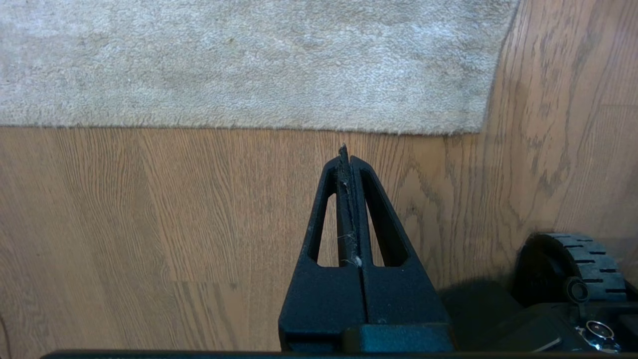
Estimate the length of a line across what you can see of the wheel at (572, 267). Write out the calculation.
Actual size ≈ 13.8 cm
Edge pixels: (516, 270), (616, 265)
Apparent size = √((616 - 516)² + (270 - 265)²) = 100 px
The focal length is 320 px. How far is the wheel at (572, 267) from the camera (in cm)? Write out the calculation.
Distance from the camera = focal length · actual size / apparent size = 320 · 13.8 / 100 = 44.2 cm
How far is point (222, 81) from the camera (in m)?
0.42
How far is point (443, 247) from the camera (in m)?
0.53
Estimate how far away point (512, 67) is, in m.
0.41
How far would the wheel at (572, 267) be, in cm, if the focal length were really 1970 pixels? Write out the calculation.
Distance from the camera = focal length · actual size / apparent size = 1970 · 13.8 / 100 = 271.9 cm
